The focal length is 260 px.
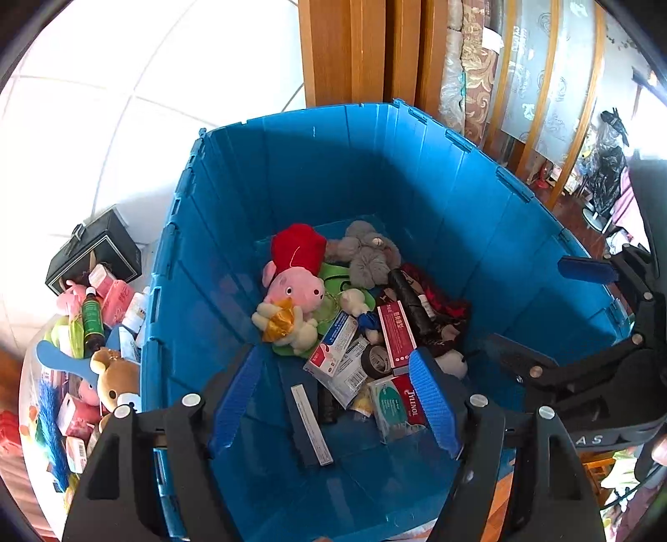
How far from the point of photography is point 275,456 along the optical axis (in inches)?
9.17

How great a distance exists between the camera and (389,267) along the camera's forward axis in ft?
1.612

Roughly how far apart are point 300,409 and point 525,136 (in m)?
1.339

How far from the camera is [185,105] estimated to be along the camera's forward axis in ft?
1.422

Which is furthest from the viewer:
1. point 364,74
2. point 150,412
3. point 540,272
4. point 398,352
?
point 364,74

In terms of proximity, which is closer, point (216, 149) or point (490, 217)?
point (490, 217)

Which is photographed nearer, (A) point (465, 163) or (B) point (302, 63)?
(A) point (465, 163)

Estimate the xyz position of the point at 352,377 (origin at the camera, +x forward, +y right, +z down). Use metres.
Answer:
(0.351, 0.030, 0.139)

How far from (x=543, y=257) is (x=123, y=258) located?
2.641ft

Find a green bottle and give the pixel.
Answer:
(93, 319)

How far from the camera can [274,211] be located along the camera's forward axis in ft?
1.773

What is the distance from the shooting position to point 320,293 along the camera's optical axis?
38.7cm

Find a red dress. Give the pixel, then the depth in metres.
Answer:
(299,247), 0.441 metres

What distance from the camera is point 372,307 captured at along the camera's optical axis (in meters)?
0.451

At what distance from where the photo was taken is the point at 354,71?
49.5cm

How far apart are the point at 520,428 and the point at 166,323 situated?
0.656 feet

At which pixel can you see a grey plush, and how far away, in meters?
(369, 254), 0.469 meters

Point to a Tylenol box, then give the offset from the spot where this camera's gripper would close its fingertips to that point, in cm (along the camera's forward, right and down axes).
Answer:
[397, 402], offset (19.5, 9.3, 13.6)

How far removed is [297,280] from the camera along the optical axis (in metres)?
0.398

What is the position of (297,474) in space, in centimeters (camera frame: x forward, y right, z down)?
(26.6, -4.6, 25.5)

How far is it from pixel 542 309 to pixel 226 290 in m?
0.374

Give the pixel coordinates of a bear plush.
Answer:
(114, 377)

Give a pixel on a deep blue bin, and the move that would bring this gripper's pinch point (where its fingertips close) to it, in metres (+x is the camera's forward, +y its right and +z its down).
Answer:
[417, 175], offset (0.284, 0.153, -0.225)
